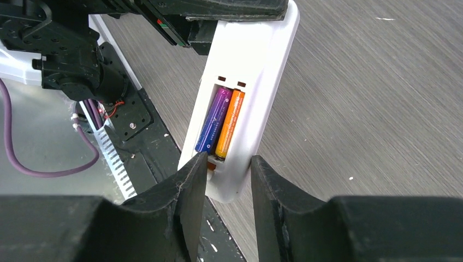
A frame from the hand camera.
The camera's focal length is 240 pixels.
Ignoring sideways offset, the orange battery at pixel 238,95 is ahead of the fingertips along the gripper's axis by 2.7 cm.
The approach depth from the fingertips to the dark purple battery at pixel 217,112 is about 2.2 cm.
